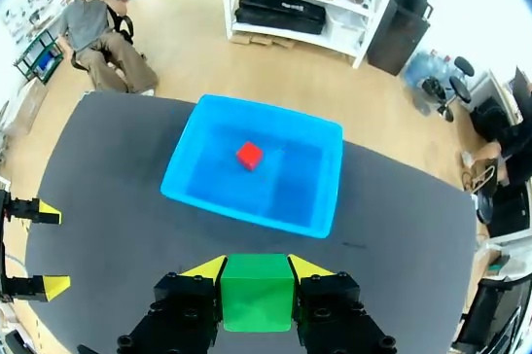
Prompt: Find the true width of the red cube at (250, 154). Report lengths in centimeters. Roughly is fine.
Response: The span of the red cube at (250, 154) from edge to edge is 4 cm.

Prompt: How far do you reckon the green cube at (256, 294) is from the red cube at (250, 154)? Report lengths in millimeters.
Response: Between the green cube at (256, 294) and the red cube at (250, 154), the distance is 242 mm.

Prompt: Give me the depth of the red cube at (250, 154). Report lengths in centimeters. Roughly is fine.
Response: The red cube at (250, 154) sits 31 cm from the camera.

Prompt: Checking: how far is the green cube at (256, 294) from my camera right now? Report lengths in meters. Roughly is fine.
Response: The camera sees the green cube at (256, 294) at a depth of 0.09 m.

